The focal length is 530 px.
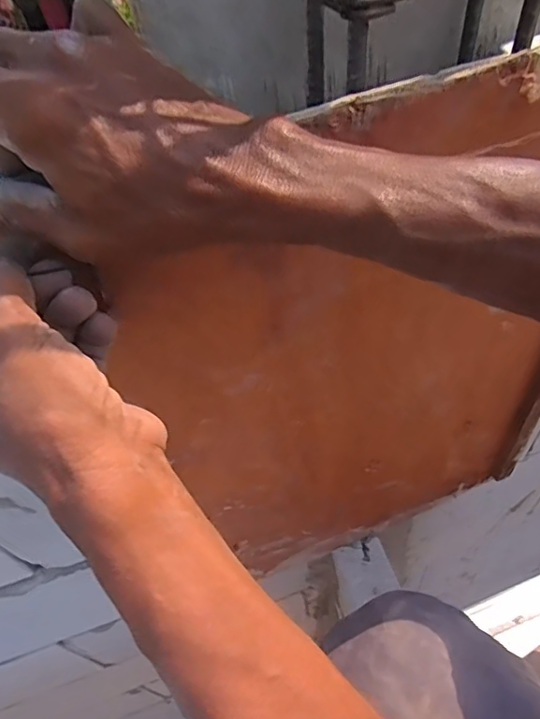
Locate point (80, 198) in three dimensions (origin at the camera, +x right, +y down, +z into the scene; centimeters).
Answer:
(-7.8, -6.6, 24.7)

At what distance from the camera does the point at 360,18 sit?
28.2 cm

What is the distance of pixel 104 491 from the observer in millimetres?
233

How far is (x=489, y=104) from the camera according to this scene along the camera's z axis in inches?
12.64

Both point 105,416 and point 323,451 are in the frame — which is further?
point 323,451

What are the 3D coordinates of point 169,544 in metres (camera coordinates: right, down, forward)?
(-0.044, 0.084, 0.240)

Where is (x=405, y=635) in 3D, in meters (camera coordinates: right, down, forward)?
(0.084, 0.171, 0.305)

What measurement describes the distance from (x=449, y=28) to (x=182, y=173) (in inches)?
10.19

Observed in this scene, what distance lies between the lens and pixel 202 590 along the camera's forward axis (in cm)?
23.6

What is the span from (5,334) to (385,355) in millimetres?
317

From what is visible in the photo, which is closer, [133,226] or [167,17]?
[133,226]

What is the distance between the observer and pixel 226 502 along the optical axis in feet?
1.893

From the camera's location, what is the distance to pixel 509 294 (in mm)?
263

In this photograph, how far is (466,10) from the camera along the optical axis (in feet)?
1.201

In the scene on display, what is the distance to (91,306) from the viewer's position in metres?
0.286

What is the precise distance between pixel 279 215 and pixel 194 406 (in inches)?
8.99

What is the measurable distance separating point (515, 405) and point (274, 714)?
50.9 centimetres

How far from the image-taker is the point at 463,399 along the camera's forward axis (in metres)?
0.577

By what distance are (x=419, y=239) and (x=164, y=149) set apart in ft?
0.385

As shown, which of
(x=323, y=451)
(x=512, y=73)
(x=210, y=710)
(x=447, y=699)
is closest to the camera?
(x=210, y=710)

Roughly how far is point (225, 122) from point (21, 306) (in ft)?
0.400

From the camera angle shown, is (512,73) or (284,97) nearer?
(512,73)

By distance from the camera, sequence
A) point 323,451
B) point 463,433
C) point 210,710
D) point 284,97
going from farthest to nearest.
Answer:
1. point 463,433
2. point 323,451
3. point 284,97
4. point 210,710
